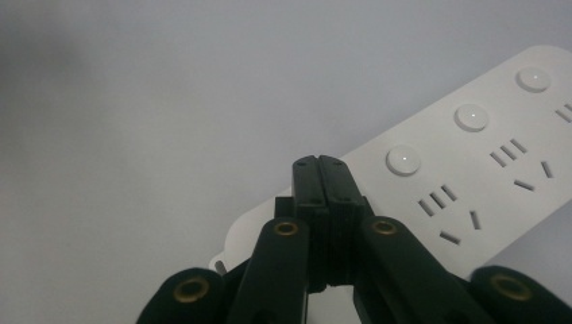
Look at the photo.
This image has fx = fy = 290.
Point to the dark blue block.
not in view
